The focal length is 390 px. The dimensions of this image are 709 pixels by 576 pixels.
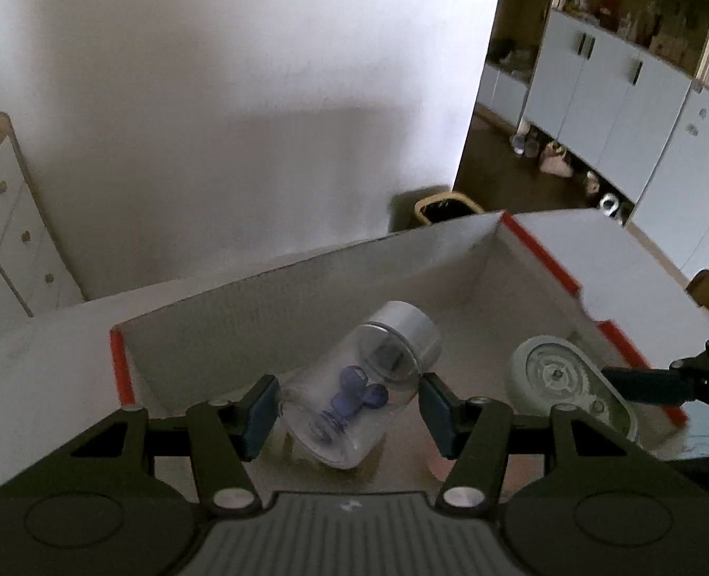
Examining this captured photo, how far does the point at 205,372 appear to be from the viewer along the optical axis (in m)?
0.233

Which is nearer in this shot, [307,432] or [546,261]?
[307,432]

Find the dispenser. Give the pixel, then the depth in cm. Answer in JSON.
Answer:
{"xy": [568, 385], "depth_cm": 16.3}

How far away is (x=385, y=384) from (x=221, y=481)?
85 mm

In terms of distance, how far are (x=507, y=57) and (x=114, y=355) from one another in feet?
9.076

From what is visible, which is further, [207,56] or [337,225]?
[337,225]

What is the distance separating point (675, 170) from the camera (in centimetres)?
134.1

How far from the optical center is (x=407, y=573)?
1.58 inches

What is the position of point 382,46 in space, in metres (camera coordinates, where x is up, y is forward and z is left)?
(0.600, 0.843, -0.070)

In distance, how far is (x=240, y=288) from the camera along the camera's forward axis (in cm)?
20.4

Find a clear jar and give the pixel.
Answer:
(358, 390)

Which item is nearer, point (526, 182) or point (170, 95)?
point (170, 95)

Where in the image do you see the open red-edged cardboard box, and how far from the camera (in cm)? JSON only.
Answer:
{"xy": [301, 281], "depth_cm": 22.3}

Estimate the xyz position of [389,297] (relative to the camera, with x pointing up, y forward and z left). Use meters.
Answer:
(-0.007, 0.276, -0.025)

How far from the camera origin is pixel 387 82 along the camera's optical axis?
92.9 centimetres

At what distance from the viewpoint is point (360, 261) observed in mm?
236

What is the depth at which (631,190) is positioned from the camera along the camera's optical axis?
163.3 centimetres

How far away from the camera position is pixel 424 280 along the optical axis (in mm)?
283

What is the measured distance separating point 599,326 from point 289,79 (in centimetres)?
85.3

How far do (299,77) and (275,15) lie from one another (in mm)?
172
